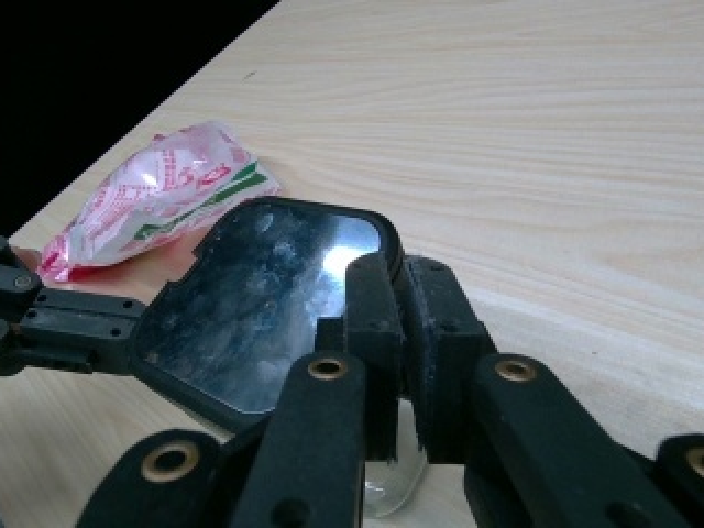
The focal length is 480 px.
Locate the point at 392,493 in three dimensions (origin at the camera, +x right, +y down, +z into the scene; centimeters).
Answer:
(1.5, 8.3, 17.2)

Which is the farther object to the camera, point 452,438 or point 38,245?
point 38,245

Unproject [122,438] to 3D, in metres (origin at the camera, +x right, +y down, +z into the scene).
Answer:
(-0.119, 0.091, 0.247)

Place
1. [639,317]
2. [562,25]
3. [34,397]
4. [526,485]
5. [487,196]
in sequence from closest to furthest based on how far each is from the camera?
1. [526,485]
2. [639,317]
3. [487,196]
4. [34,397]
5. [562,25]

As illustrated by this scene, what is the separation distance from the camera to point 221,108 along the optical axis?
469mm

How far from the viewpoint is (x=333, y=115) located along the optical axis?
0.375 m

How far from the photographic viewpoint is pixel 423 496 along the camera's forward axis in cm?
17.2

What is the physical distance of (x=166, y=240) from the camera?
0.307m

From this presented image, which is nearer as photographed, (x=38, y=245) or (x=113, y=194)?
(x=113, y=194)

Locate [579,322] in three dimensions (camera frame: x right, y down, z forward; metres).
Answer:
(0.092, 0.024, 0.192)

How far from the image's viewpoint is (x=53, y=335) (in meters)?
0.154

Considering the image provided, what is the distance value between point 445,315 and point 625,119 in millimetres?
234

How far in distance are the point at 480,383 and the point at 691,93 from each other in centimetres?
26.4

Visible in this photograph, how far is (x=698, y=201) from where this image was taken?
207 mm

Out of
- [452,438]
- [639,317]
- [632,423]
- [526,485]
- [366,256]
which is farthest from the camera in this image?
[639,317]

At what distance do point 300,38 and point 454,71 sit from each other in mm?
227

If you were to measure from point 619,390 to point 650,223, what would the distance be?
0.082m

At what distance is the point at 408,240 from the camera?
0.258m

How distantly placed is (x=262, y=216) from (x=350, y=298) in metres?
0.074

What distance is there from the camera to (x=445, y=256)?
0.791ft

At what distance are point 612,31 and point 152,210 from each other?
12.33 inches

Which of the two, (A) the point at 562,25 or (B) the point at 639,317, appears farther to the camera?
(A) the point at 562,25

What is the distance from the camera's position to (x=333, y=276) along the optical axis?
4.61 inches
